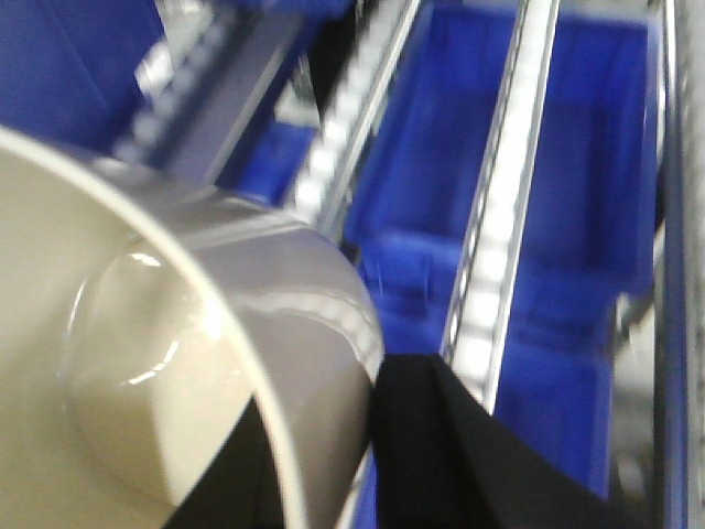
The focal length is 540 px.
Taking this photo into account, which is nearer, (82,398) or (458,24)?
(82,398)

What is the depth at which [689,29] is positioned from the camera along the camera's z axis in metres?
0.503

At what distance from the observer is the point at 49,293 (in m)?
0.143

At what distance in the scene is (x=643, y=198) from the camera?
637mm

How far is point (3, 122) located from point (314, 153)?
0.736ft

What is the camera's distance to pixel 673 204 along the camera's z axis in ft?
1.402

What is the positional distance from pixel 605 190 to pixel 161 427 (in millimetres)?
797

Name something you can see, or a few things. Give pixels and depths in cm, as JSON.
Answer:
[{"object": "white bin", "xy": [166, 365], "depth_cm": 15.4}]

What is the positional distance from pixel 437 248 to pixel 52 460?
560 mm

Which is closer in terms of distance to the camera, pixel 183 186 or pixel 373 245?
pixel 183 186

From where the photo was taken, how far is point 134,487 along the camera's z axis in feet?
0.505

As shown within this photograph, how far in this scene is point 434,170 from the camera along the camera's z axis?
85.9 cm

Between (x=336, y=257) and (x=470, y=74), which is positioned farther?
(x=470, y=74)

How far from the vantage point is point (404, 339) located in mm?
753

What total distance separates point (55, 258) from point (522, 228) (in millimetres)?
341

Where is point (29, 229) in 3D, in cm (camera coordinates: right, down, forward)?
(-7.9, -0.4, 13.3)

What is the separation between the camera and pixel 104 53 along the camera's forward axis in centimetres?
45.5

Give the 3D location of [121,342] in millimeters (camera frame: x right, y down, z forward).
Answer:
(-65, 27, 154)
